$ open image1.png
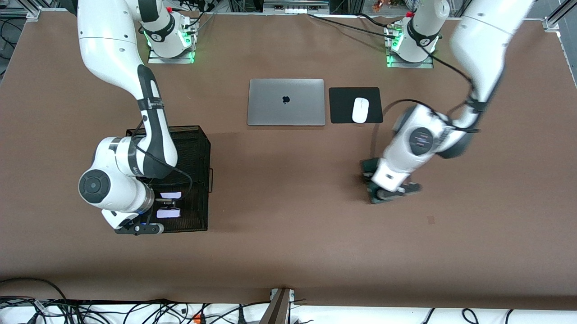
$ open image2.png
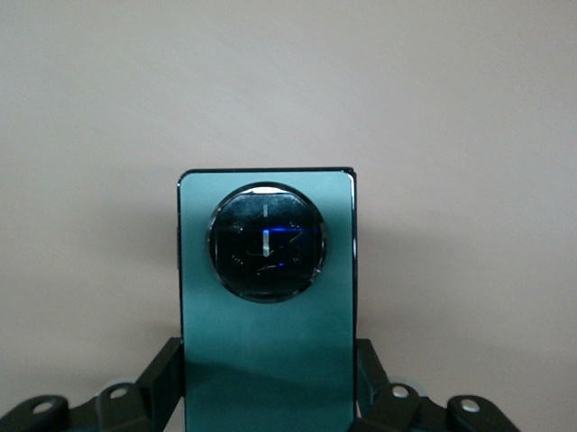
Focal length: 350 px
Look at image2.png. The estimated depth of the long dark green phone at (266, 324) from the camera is 132mm.
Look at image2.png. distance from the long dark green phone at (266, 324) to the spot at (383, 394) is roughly 47mm
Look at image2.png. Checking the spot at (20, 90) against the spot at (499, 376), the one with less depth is the spot at (20, 90).
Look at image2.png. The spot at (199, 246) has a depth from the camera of 132mm.
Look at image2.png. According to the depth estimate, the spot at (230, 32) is 185mm from the camera.
